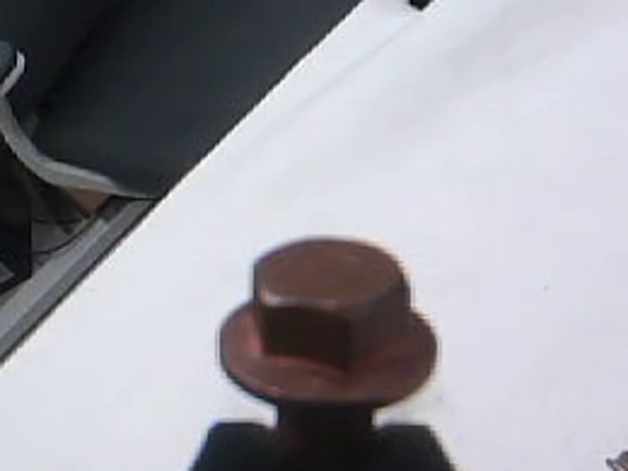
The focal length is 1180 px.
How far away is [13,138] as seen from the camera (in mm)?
1563

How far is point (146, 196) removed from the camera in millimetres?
1406

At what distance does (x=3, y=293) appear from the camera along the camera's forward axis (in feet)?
7.029

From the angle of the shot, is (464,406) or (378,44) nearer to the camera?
(464,406)

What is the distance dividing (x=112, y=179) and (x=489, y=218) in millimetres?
906

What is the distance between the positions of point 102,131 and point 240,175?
30.17 inches

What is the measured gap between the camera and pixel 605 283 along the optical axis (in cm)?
52.8

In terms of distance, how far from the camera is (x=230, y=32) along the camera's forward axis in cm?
142.8

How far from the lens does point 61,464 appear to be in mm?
634

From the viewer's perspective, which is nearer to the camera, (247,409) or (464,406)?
(464,406)

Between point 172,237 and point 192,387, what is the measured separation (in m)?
0.120

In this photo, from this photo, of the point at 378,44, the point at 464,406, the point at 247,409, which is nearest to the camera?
the point at 464,406

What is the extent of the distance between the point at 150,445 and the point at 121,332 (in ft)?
0.292

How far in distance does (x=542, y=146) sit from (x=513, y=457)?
0.176 meters

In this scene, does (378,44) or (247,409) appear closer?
(247,409)

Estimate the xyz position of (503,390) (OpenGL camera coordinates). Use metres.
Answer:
(0.083, -0.068, -0.521)

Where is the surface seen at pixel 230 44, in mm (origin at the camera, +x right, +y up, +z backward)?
(-100, 229, -1408)

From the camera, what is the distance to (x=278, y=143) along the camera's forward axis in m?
0.708

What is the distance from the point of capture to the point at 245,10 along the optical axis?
1.439 meters

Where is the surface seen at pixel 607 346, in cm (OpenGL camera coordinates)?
(12.5, -4.7, -50.7)

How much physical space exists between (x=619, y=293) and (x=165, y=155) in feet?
2.893

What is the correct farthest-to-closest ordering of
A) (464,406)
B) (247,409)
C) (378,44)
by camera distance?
1. (378,44)
2. (247,409)
3. (464,406)

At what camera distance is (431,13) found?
69.5 centimetres
